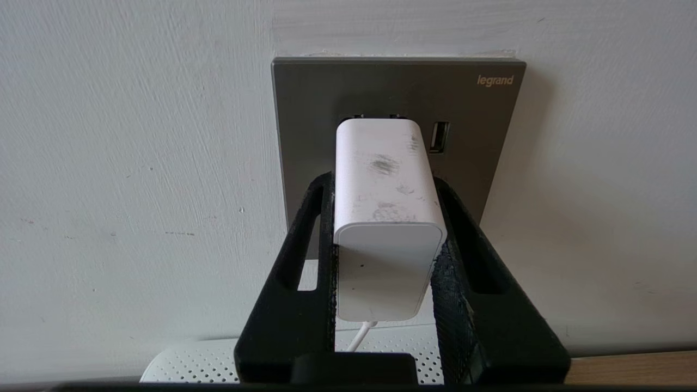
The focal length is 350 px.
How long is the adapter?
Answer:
close to 7.2 centimeters
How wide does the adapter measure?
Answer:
Looks like 3.0 centimeters.
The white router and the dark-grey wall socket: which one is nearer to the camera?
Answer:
Should be the dark-grey wall socket.
